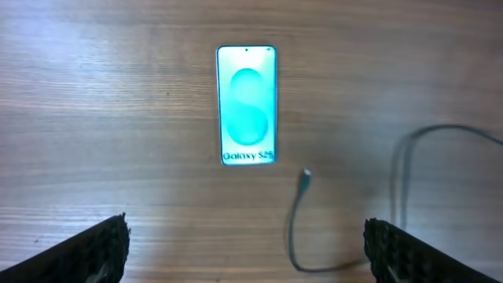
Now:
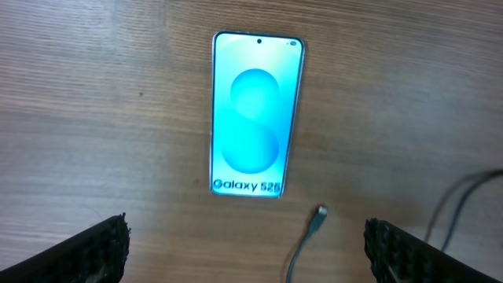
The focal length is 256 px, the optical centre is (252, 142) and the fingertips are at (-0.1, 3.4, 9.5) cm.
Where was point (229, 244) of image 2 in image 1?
[238, 211]
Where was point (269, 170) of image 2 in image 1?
[263, 141]
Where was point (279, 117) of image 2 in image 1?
[265, 101]
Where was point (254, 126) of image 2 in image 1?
[249, 109]
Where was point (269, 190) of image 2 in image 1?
[266, 157]
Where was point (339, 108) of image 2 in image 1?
[306, 91]
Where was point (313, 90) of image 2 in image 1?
[286, 79]
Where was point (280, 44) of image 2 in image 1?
[260, 50]
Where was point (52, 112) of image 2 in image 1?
[103, 113]
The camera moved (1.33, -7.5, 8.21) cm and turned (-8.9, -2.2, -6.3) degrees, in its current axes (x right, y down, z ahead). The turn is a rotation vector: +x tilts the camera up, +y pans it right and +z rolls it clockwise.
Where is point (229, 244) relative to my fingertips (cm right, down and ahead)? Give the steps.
Same point in image 1: (238, 211)
Lens distortion: small
Without the rotation = (238, 211) rotated by (8.9, 2.2, 6.3) degrees = (243, 168)
Parallax in y = 168 - 244 = -76 px
Pixels from centre = 168 - 142 = 26 px
Depth = (focal length × move down - pixels from centre × move ahead) / parallax = (256 × (-7.5) - 26 × 8.21) / (-76) = (-1920 - 213.46) / (-76) = -2133.46 / (-76) = 28.1 cm
Right of the camera = (x - centre x) × depth / focal length = (229 - 252) × 28.1 / 256 = -2.5 cm
Down from the camera = (y - centre y) × depth / focal length = (244 - 142) × 28.1 / 256 = 11.2 cm
From the fingertips = (right, down, depth) - fingertips = (-2.5, 11.2, 28.1) - (-0.1, 3.4, 9.5) = (-2.4, 7.8, 18.6) cm
Between the fingers? no
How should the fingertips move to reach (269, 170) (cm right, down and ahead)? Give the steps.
Same point in image 1: (263, 141)
Lens distortion: small
Without the rotation = (263, 141) rotated by (8.9, 2.2, 6.3) degrees = (275, 103)
Parallax in y = 103 - 170 = -67 px
Pixels from centre = 103 - 142 = -39 px
Depth = (focal length × move down - pixels from centre × move ahead) / parallax = (256 × (-7.5) - (-39) × 8.21) / (-67) = (-1920 - (-320.19)) / (-67) = -1599.81 / (-67) = 23.9 cm
Right of the camera = (x - centre x) × depth / focal length = (269 - 252) × 23.9 / 256 = 1.6 cm
Down from the camera = (y - centre y) × depth / focal length = (170 - 142) × 23.9 / 256 = 2.6 cm
From the fingertips = (right, down, depth) - fingertips = (1.6, 2.6, 23.9) - (-0.1, 3.4, 9.5) = (1.7, -0.8, 14.4) cm
Between the fingers? no
